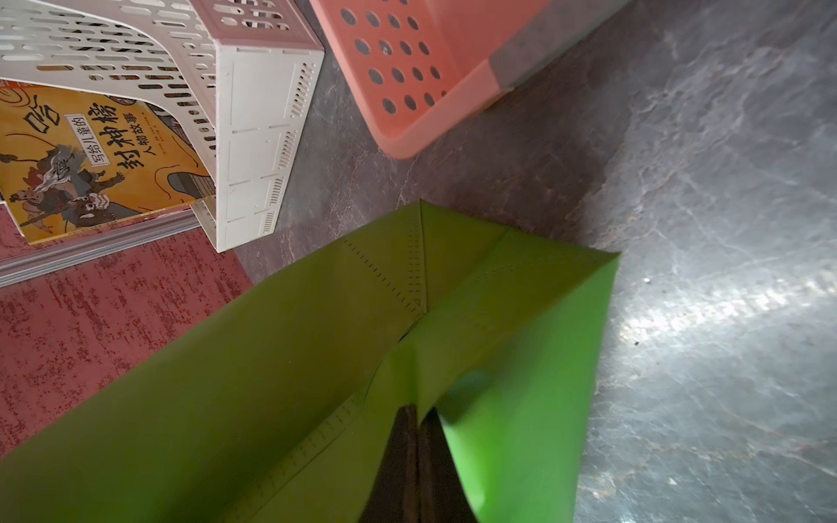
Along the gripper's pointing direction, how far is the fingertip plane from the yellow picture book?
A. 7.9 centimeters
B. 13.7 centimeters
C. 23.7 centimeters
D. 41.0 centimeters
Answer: C. 23.7 centimeters
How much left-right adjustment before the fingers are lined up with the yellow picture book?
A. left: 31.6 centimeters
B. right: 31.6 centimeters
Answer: A. left: 31.6 centimeters
